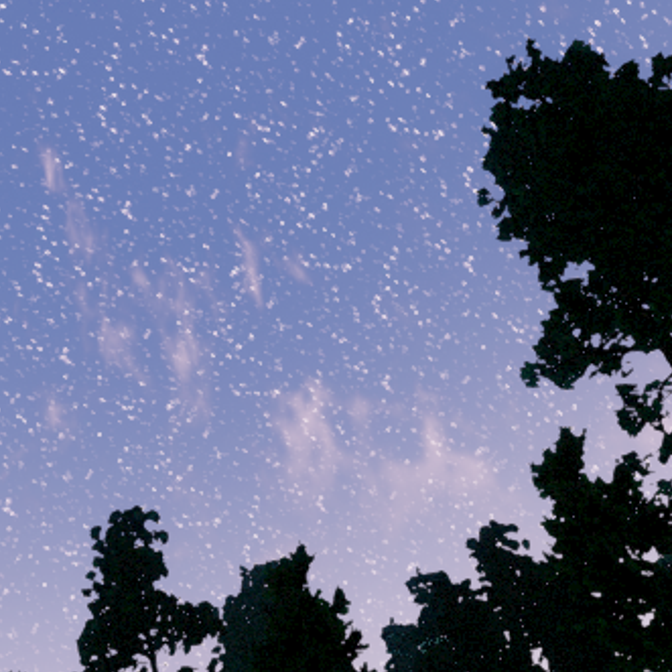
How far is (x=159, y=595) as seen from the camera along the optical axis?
57.0 meters

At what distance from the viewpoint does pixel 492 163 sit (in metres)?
77.0

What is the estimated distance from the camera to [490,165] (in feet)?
253

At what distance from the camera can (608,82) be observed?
36815 mm

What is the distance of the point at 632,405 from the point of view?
189ft

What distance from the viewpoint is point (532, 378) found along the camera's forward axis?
65109 mm

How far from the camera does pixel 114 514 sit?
63.8 m

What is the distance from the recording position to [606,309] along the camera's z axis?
1745 inches
